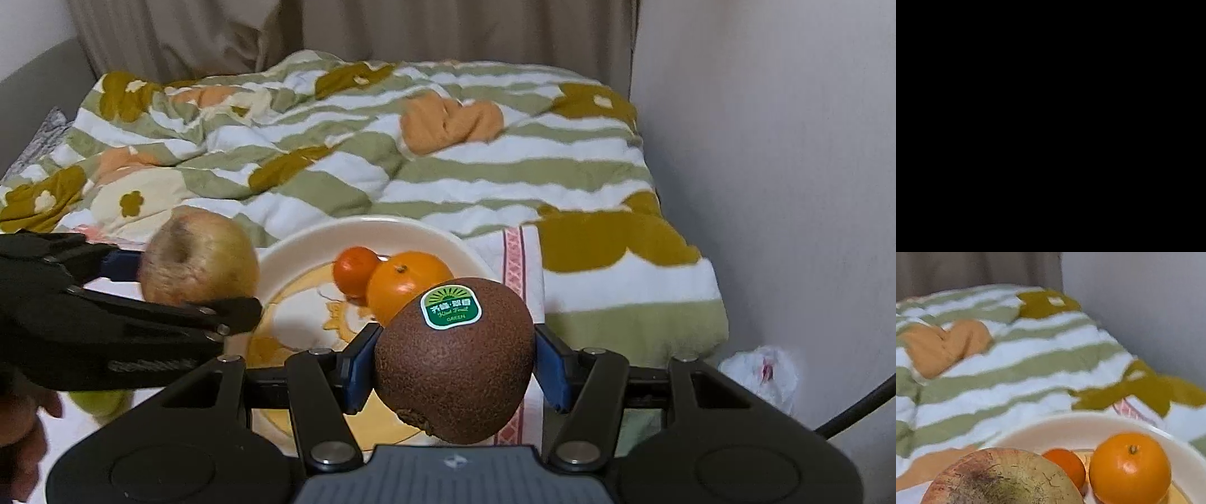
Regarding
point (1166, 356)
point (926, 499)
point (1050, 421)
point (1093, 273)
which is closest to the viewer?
point (926, 499)

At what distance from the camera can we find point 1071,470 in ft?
0.760

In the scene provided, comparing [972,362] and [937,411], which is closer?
[937,411]

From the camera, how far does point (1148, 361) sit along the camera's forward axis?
38.65 inches

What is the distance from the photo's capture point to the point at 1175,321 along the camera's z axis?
846 millimetres

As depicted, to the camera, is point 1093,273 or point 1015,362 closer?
point 1015,362

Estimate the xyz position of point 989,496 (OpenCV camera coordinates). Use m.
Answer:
(-0.021, 0.041, 0.114)

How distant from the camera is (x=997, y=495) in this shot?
115mm

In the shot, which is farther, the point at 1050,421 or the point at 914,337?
the point at 914,337

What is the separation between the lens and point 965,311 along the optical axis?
3.244ft

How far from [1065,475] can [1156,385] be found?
42.3 cm

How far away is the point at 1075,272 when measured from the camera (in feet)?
3.989

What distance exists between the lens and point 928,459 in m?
0.480

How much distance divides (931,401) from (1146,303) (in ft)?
2.040

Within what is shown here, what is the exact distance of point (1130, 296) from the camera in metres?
0.982

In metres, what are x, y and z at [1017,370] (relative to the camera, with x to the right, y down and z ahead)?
(-0.069, -0.016, 0.731)

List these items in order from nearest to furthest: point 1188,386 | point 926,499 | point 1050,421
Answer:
point 926,499, point 1050,421, point 1188,386

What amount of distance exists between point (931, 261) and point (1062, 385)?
841mm

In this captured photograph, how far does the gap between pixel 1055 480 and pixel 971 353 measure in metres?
0.692

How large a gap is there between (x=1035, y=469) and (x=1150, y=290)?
86.6 centimetres

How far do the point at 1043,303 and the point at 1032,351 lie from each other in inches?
11.11

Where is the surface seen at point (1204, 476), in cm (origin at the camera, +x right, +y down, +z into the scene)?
(11.8, 6.7, 23.7)

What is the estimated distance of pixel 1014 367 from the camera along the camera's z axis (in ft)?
2.426
